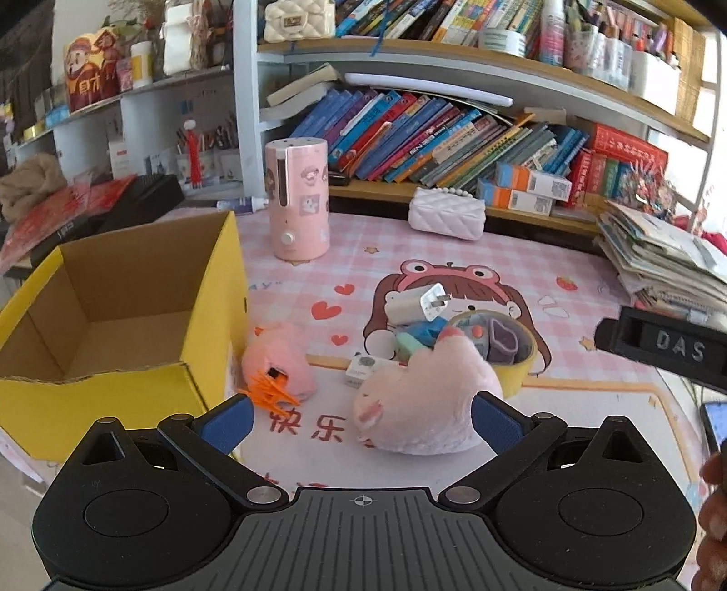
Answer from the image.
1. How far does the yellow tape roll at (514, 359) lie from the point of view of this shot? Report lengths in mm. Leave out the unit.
289
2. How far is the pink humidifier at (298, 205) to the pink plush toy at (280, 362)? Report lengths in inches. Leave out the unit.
9.2
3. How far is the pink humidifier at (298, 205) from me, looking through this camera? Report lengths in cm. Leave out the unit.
41.0
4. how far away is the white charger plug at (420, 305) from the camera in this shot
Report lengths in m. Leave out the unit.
0.320
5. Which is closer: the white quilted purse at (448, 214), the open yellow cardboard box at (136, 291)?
open yellow cardboard box
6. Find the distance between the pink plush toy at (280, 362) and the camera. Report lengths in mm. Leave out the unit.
255
